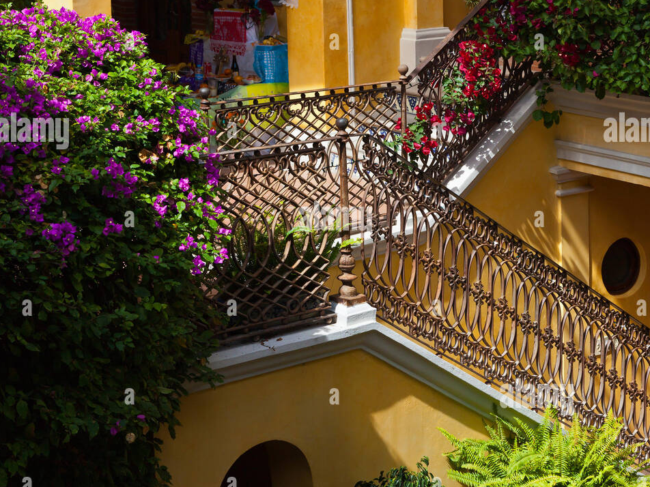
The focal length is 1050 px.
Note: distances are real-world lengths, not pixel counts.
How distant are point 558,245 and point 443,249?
10.7 feet

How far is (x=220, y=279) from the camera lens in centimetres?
692

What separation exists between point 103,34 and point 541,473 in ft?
14.0

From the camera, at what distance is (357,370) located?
296 inches

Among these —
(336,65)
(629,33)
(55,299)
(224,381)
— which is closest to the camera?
(55,299)

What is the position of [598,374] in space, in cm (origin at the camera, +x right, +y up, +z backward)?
(242, -116, -923)

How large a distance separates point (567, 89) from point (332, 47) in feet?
9.69

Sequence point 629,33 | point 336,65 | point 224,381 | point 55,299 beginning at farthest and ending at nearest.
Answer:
1. point 336,65
2. point 629,33
3. point 224,381
4. point 55,299

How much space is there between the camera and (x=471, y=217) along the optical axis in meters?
8.19

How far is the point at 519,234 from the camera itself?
1053cm

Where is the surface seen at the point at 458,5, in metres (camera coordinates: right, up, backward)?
(1.57, 2.81, -12.37)

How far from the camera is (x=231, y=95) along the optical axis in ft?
39.7

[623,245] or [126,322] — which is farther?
[623,245]

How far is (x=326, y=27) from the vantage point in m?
11.4

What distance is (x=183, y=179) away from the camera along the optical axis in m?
6.21

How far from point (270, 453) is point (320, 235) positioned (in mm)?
1655

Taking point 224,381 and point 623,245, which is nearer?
point 224,381

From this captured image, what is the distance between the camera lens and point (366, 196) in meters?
7.83

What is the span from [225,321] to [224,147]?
332 centimetres

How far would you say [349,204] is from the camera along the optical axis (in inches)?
329

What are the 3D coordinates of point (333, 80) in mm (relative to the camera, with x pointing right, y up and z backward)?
(94, 1797, -11537)

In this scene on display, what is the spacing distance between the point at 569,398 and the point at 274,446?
2671 millimetres

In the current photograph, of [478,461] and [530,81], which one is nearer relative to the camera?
[478,461]
